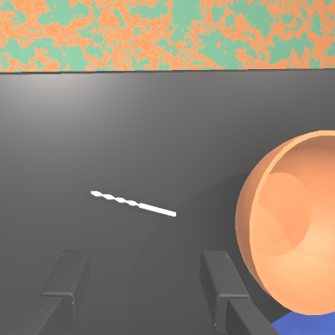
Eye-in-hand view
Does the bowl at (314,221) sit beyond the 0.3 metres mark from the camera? no
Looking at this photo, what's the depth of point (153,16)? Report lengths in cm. That's 115.6 centimetres.
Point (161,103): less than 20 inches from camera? yes
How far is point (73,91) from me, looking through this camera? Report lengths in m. The depth is 0.191 metres.
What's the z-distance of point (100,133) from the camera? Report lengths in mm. Its depth is about 198 millimetres.
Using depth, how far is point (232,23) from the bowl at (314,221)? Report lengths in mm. Roughly 1185 millimetres in a straight line.
